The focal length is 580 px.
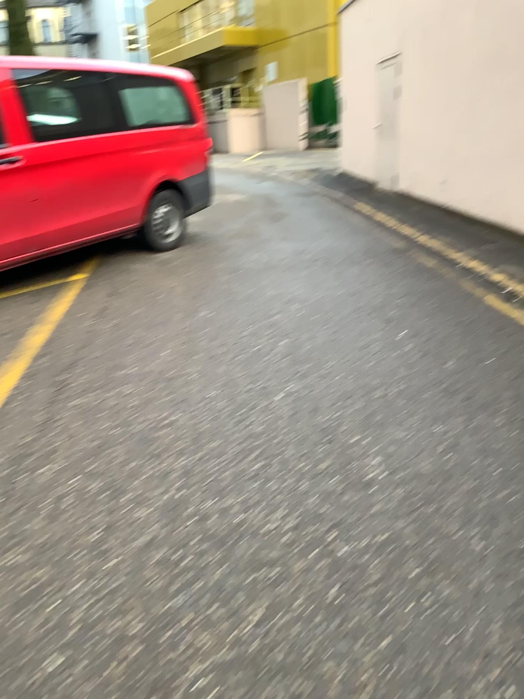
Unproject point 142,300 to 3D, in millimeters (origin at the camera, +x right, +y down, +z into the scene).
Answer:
(-965, -337, 4703)

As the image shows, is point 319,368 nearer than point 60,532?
No

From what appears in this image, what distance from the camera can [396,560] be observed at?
1.87 m

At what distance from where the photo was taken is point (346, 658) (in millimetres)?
1540

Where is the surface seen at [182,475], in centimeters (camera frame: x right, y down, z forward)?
(-32, 54, 236)

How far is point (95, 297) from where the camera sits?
475 centimetres

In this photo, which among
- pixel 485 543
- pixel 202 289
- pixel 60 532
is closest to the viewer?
pixel 485 543

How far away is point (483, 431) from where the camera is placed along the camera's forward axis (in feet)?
8.34

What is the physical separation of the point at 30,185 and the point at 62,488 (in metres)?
3.25

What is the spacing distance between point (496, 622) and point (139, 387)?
2.09m

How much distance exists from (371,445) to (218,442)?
676 millimetres

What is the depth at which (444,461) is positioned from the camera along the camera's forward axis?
2396 millimetres

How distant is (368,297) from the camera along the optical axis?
4684 millimetres

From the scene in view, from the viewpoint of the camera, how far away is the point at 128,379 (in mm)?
3240

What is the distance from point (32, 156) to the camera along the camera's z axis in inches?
186

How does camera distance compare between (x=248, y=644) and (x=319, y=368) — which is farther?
(x=319, y=368)

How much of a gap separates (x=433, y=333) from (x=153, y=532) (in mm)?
2525

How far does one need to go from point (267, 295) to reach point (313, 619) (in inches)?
132

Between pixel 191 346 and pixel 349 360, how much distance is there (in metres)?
1.02

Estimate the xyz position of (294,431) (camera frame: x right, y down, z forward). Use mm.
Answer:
(156, 413, 2670)

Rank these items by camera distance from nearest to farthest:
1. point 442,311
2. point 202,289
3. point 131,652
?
1. point 131,652
2. point 442,311
3. point 202,289

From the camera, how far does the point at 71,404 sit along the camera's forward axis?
9.72ft

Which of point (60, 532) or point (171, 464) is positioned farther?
point (171, 464)
